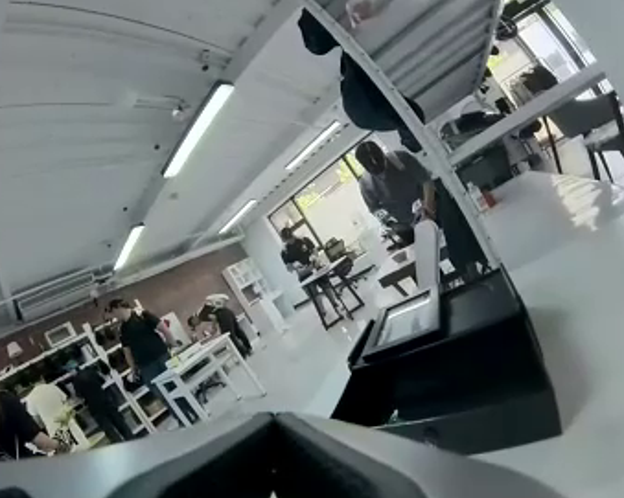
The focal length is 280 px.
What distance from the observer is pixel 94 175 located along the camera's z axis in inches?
92.32

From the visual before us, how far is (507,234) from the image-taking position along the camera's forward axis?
3.669 ft

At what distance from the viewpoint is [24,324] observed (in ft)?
9.085

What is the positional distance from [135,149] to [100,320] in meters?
2.837

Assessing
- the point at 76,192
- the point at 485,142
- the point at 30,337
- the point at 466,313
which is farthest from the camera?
the point at 30,337

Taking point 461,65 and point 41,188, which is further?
point 41,188

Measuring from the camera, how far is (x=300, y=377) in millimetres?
2658

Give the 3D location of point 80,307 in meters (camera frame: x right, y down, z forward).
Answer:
(-3.636, 0.855, 3.433)

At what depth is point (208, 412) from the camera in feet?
9.677

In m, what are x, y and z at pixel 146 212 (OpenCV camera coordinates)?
(-2.191, -0.539, 3.336)

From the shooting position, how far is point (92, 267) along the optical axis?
3.597m

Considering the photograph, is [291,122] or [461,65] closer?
[461,65]

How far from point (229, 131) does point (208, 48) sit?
4.455ft

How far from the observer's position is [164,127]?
2.517 metres

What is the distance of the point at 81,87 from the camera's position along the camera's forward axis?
4.872 ft

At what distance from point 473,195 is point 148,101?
2.328m

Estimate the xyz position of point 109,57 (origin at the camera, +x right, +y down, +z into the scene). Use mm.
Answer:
(-1343, -1386, 1461)

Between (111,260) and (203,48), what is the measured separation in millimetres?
3552

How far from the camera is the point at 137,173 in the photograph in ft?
9.307

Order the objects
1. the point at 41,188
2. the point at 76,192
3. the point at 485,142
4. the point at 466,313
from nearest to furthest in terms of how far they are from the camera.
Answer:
the point at 466,313 → the point at 485,142 → the point at 41,188 → the point at 76,192

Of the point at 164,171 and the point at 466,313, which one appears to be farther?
the point at 164,171

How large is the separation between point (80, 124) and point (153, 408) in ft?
13.184

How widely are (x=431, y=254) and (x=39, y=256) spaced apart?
420.0 cm
